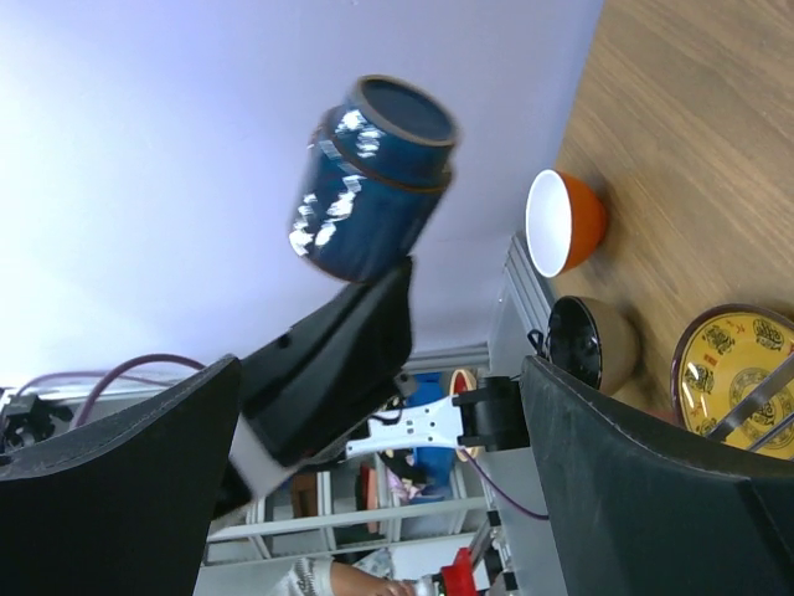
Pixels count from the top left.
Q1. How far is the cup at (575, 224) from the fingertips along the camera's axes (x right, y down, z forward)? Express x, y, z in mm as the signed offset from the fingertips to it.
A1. [181, -96, 337]

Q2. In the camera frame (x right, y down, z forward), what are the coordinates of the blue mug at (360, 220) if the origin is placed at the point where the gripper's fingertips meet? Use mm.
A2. [-11, -55, 65]

